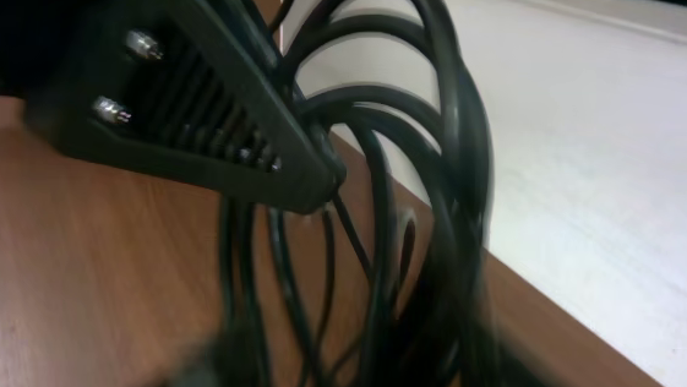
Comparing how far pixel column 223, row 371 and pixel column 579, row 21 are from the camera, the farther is pixel column 579, row 21.
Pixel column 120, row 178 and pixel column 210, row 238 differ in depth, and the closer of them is pixel column 210, row 238.
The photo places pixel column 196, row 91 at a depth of 11.2 centimetres.
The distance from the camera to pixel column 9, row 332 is 44.2 centimetres.
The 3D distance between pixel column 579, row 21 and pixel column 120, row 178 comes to 72.9 centimetres.
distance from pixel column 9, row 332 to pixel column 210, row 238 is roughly 24.2 centimetres
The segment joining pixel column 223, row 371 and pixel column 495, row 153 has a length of 58.9 centimetres.
